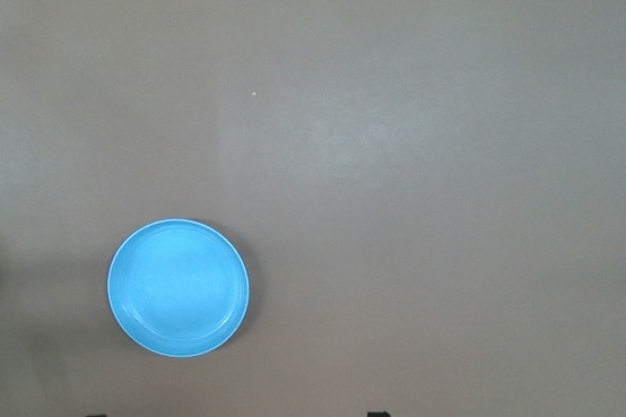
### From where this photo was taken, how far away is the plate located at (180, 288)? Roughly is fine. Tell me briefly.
About 62 cm.

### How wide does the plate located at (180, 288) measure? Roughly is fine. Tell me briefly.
Approximately 20 cm.

